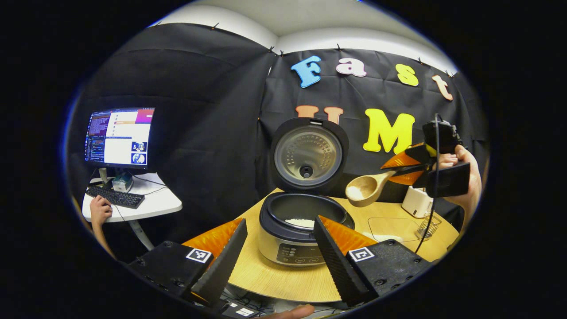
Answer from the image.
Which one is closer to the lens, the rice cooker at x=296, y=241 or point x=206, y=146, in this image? The rice cooker at x=296, y=241 is the nearer one.
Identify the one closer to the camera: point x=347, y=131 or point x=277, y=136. Point x=277, y=136, by the look of it.
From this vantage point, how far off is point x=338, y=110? Its depth is about 33.3 inches.
